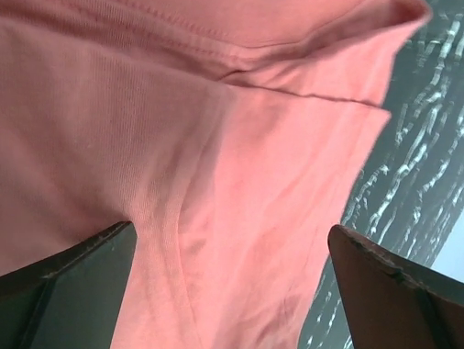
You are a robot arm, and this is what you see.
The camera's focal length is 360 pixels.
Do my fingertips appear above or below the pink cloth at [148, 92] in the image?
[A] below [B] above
[A]

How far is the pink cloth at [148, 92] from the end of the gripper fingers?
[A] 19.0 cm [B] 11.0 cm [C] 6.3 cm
[C]

